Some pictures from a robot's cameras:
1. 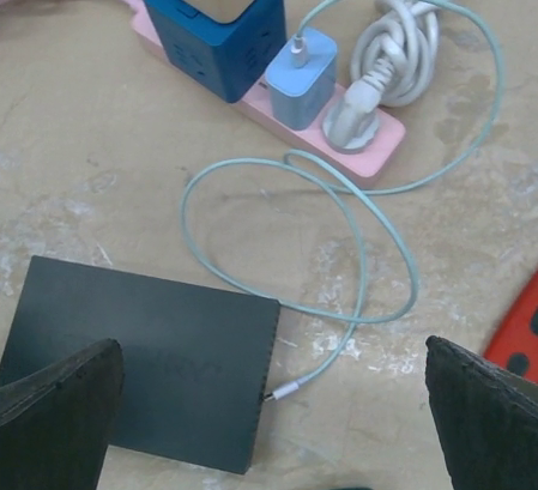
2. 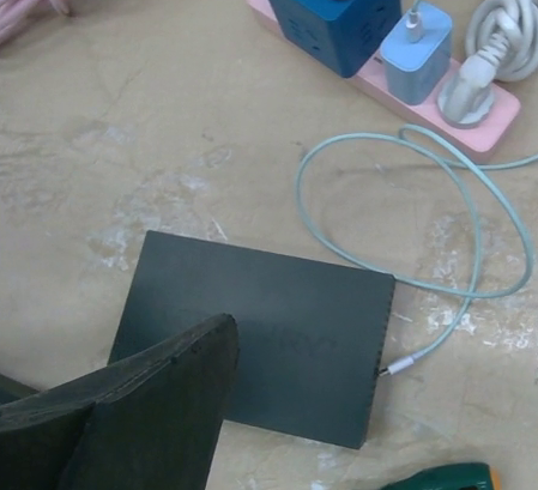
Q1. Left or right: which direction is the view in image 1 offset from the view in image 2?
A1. right

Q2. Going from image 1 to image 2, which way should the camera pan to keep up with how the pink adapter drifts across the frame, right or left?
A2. right

